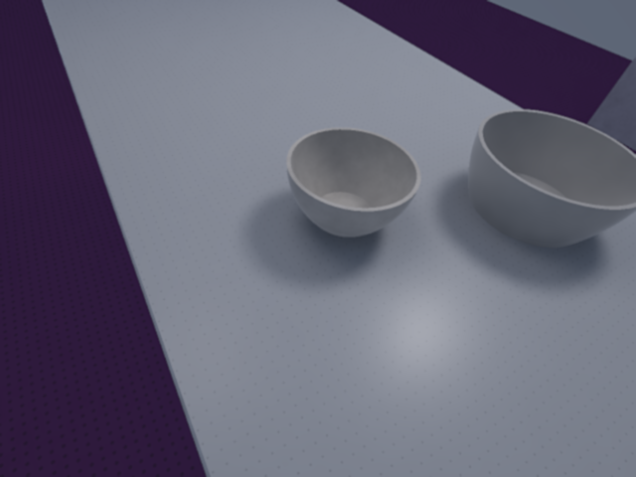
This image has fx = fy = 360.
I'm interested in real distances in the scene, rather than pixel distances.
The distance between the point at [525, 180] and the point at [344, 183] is 231 mm.
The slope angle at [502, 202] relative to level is 76 deg.
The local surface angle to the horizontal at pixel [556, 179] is 67 deg.
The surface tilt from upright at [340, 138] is 8 deg.
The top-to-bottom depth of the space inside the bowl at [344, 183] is 60 mm.
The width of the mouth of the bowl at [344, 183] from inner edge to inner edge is 114 mm.
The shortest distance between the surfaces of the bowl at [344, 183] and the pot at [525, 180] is 71 mm.
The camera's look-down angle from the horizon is 48 deg.
